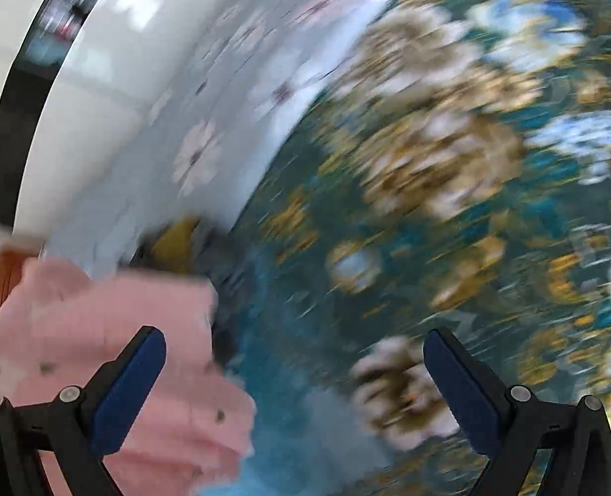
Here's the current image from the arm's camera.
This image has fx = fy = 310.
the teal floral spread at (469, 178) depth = 35.1 cm
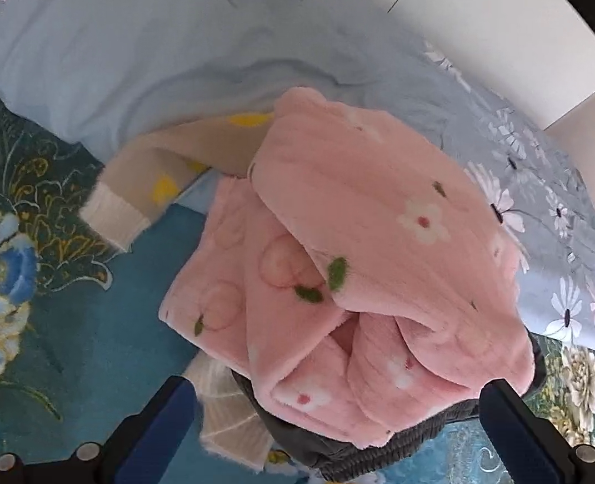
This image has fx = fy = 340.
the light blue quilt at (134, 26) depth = 35.1 cm
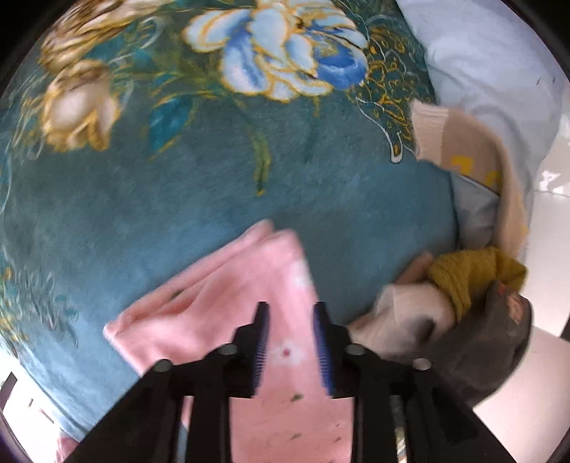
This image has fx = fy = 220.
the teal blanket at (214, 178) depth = 13.8 cm
